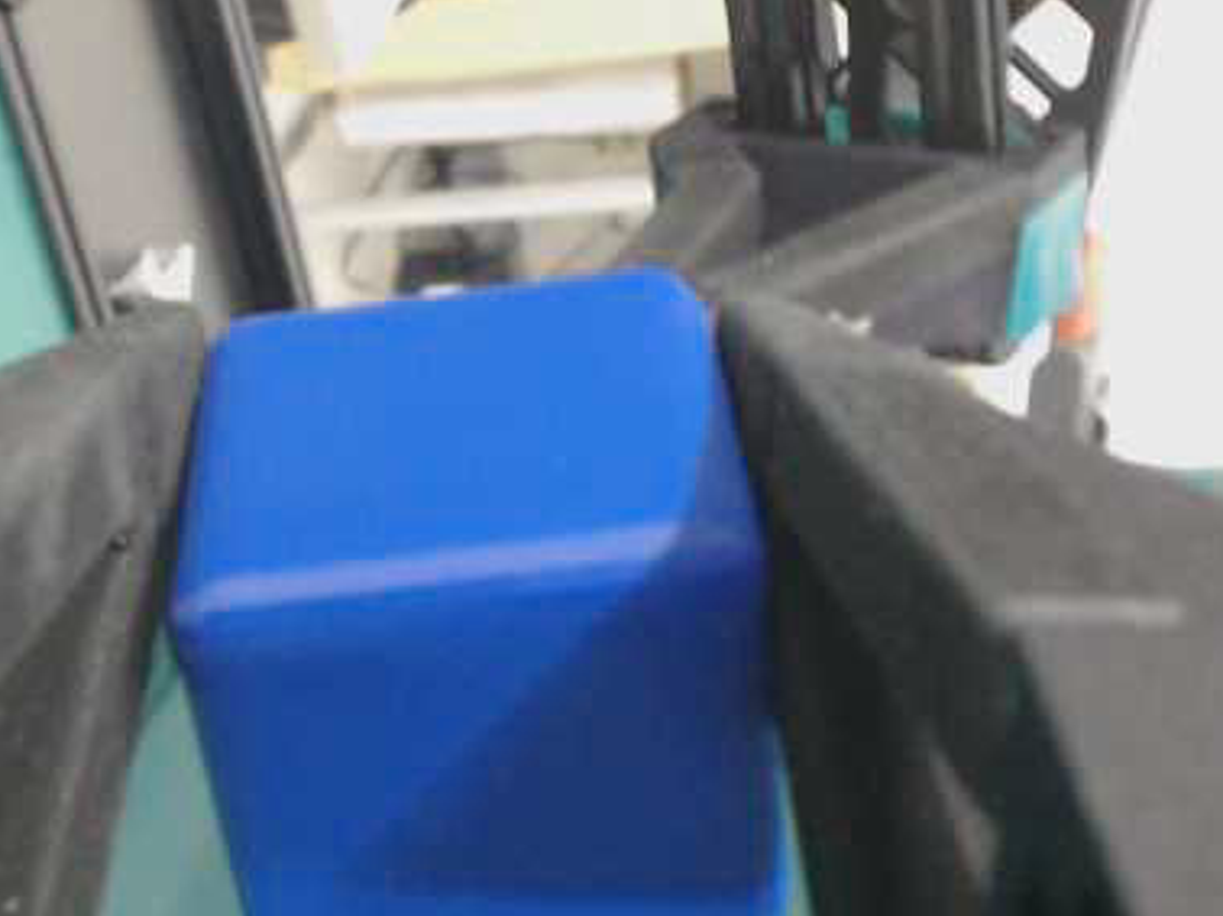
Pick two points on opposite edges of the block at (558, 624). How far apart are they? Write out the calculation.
Physical span ≈ 3.7 cm
Endpoints: (181, 669), (763, 600)
Span in the image = √((763 − 181)² + (669 − 600)²) = 586 px
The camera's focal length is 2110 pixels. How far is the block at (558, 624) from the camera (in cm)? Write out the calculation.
Depth = focal length × physical span / span in the image = 2110 × 3.7 / 586 = 13.3 cm
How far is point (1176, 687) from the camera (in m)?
0.083
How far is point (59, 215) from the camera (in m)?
0.683
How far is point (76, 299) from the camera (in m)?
0.695
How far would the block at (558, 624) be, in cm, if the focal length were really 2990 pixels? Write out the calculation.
Depth = focal length × physical span / span in the image = 2990 × 3.7 / 586 = 18.9 cm
